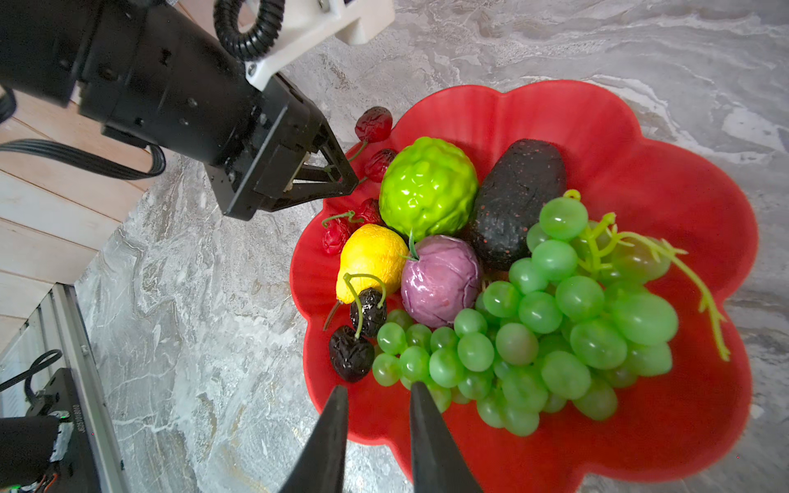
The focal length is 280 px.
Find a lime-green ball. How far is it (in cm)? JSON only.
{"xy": [428, 185], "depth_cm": 17.3}
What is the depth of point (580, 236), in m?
0.133
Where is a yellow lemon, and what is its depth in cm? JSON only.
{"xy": [374, 249], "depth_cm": 19.5}
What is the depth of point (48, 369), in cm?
39.3
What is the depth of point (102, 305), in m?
0.410
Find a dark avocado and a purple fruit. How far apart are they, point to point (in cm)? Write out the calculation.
Dark avocado: pixel (527, 178), depth: about 16.6 cm
Purple fruit: pixel (439, 290), depth: about 16.3 cm
Difference in the image plane: about 8.2 cm
Depth difference = 16.6 - 16.3 = 0.3 cm
Total distance = sqrt(difference in the image plane^2 + depth difference^2) = sqrt(8.2^2 + 0.3^2) = 8.2 cm
